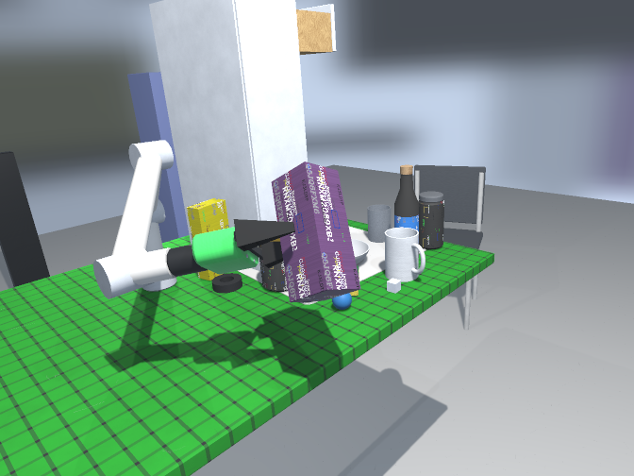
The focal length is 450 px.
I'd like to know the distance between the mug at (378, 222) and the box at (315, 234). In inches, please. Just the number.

25.4

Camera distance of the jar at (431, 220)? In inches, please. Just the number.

44.0

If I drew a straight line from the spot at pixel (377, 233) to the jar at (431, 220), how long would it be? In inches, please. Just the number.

6.4

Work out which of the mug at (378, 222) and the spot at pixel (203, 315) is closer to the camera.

spot at pixel (203, 315)

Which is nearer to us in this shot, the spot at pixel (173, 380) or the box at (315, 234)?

box at (315, 234)

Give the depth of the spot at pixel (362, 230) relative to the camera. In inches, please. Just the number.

52.3

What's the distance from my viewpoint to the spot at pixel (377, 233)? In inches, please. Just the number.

47.9

